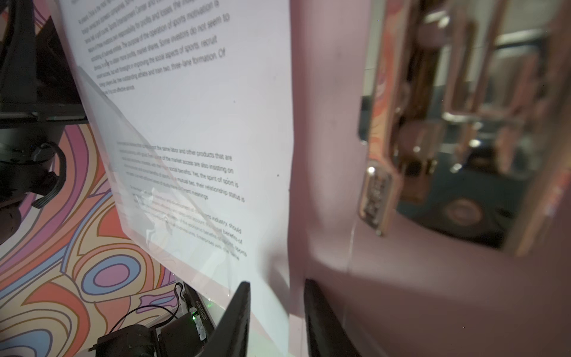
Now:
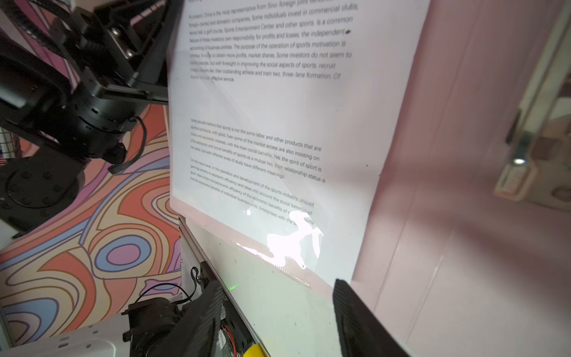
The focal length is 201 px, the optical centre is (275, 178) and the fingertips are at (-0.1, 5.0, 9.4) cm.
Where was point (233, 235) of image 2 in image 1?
[182, 267]
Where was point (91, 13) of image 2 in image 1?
out of view
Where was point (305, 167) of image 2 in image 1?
[223, 183]
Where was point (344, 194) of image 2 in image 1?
[264, 216]
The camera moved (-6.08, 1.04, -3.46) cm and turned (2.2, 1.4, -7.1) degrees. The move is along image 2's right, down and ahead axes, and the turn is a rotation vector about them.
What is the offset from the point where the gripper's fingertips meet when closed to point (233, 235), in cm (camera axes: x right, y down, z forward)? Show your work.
Match in image 1: (182, 267)
Lens distortion: small
Without the rotation = (182, 267) rotated by (-2.2, -1.4, 7.1) degrees = (163, 265)
Disparity in x = 163 - 233 = -70 px
Pixels from centre = 163 - 275 = -112 px
Depth = (focal length × move right - pixels from centre × move ahead) / disparity = (201 × (-6.08) - (-112) × (-3.46)) / (-70) = (-1222.08 - 387.52) / (-70) = -1609.6 / (-70) = 23.0 cm
Right of the camera ≈ -4.8 cm
Down from the camera ≈ 6.1 cm
Offset = (right, down, depth) - fingertips = (-4.8, 6.1, 23.0) - (-0.1, 5.0, 9.4) = (-4.7, 1.1, 13.6) cm
Would closing now pinch that exact spot? no
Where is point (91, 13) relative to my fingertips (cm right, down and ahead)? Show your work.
Match in image 1: out of view, so can't triangulate
Estimated depth ≈ 17.1 cm
Right of the camera ≈ -15.7 cm
Down from the camera ≈ -13.3 cm
Offset = (right, down, depth) - fingertips = (-15.7, -13.3, 17.1) - (-0.1, 5.0, 9.4) = (-15.6, -18.3, 7.7) cm
Would closing now pinch that exact spot? no
